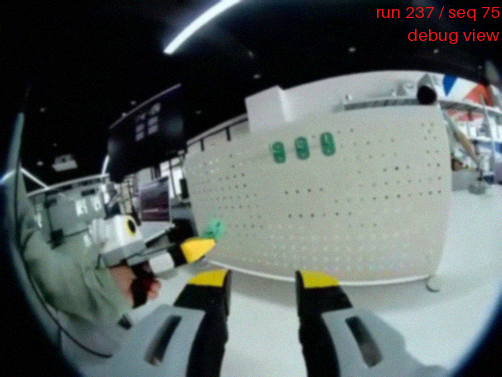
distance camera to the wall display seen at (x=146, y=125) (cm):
62.1
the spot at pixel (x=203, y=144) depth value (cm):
453.2
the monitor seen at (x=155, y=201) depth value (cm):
74.7
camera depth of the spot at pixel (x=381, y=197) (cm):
24.7
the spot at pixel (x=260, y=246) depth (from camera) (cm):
40.9
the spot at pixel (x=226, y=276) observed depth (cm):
9.0
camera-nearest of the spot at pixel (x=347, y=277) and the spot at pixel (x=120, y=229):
spot at pixel (x=120, y=229)
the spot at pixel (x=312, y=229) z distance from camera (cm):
33.0
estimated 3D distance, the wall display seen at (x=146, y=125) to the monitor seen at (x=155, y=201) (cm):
39.4
